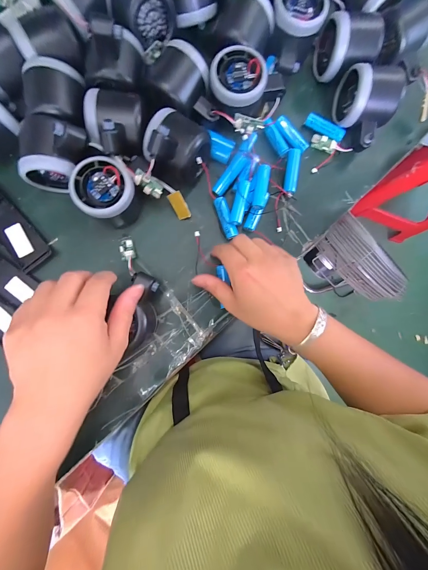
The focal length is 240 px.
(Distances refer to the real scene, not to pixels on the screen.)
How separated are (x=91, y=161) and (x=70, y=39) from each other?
13.1 cm

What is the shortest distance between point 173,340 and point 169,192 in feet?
0.56

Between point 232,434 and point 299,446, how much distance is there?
0.06 m

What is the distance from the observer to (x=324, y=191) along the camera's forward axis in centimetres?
30.9

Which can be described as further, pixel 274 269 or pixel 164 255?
pixel 164 255

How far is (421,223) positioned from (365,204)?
10.72 inches

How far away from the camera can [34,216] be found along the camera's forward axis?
11.02 inches

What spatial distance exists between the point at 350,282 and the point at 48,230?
0.68 meters

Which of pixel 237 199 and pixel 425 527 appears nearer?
pixel 425 527

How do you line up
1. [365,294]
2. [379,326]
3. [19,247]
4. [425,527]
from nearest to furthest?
[425,527] → [19,247] → [365,294] → [379,326]

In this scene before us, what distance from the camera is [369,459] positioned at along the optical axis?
0.18 m

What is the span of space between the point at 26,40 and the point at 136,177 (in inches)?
6.35

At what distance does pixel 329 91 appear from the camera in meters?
0.31

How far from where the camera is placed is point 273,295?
231 mm

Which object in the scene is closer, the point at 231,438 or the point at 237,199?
the point at 231,438

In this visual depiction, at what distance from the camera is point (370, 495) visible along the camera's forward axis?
0.472 feet

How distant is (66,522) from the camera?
0.45 metres

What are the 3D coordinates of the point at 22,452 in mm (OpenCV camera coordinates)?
(-127, 112, 163)

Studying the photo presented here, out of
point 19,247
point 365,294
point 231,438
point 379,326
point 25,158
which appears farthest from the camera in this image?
point 379,326

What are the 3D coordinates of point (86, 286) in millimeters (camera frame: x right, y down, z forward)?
(-100, 1, 192)

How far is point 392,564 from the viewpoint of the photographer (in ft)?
0.40

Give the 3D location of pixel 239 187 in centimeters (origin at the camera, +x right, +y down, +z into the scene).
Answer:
(2.9, -11.1, 27.6)

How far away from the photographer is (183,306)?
28.6 centimetres
